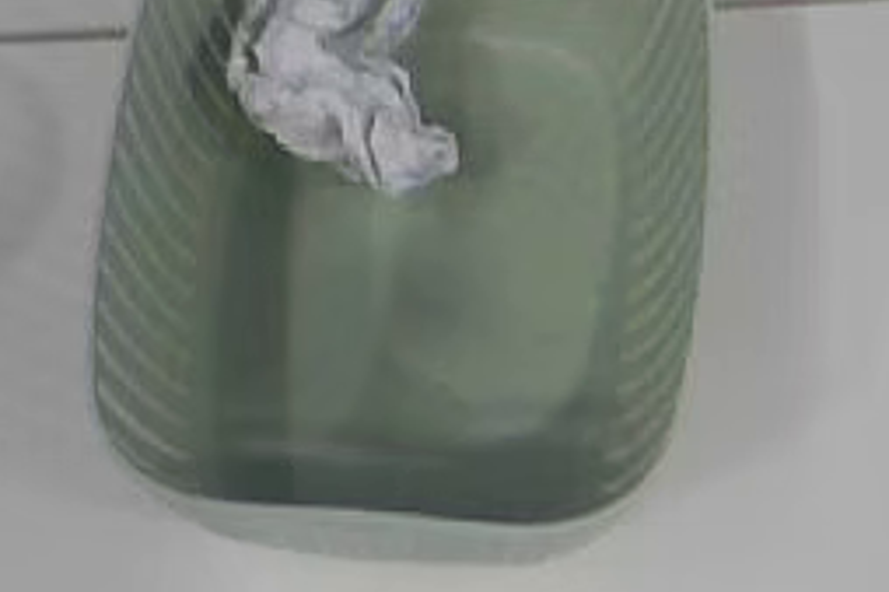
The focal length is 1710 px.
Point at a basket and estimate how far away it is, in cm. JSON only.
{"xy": [344, 369], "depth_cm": 52.2}
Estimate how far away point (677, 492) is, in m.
0.507
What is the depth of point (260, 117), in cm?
50.0
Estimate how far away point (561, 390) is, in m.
0.517
